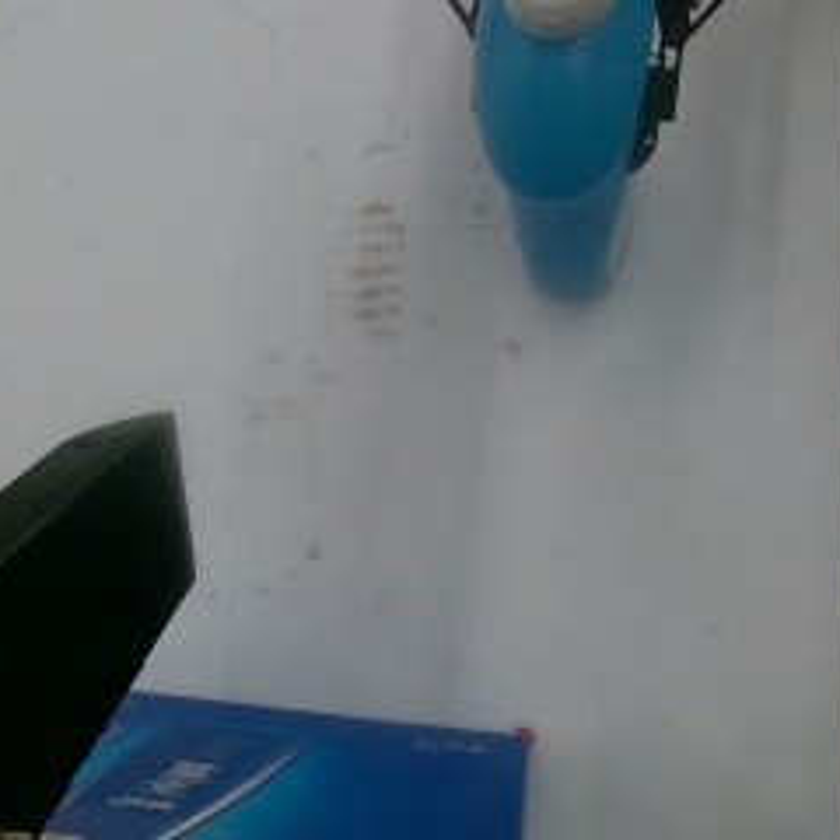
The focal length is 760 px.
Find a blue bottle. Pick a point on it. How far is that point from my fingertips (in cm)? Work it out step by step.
Where the fingertips would meet: pixel (517, 471), depth ≈ 11.4 cm
Blue bottle: pixel (558, 75), depth ≈ 21.8 cm
Ahead = object depth - fingertip depth = 21.8 - 11.4 = 10.4 cm
Right of the fingertips ≈ 2.1 cm
Down from the fingertips ≈ -10.7 cm
Total distance = √(ahead² + right² + down²) = √(10.4² + 2.1² + (-10.7)²) = 15.1 cm
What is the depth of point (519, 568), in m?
0.372
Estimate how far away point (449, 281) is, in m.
0.391
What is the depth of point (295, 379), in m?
0.396
